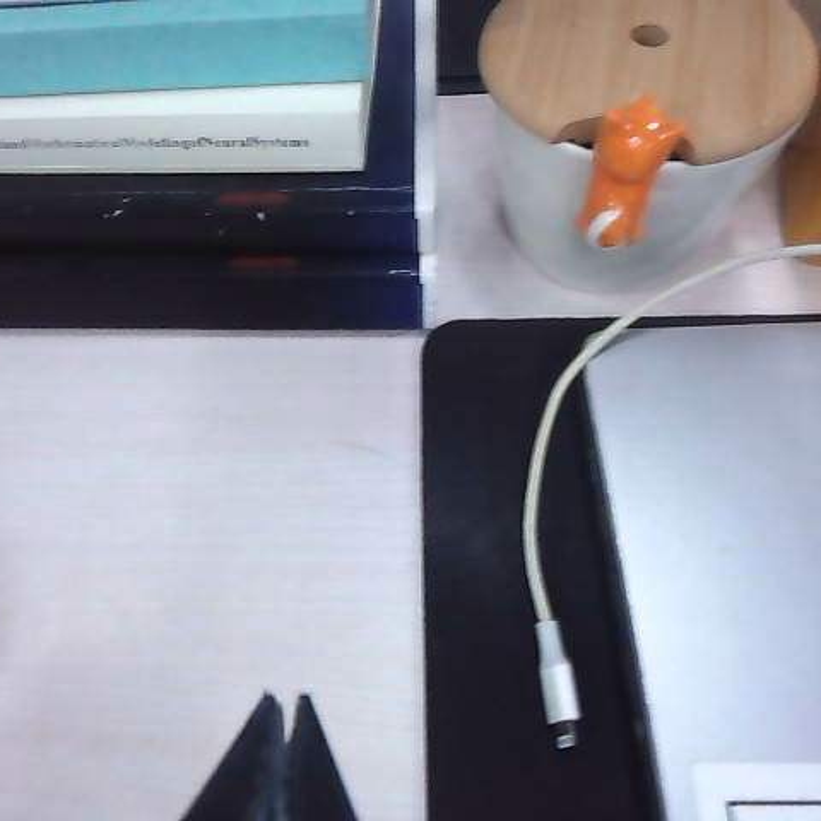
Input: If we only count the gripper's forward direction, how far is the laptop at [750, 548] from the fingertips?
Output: around 10.5cm
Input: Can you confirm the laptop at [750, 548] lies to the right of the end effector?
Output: yep
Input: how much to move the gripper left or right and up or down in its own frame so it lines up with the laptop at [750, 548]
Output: right 11.4cm; down 6.5cm
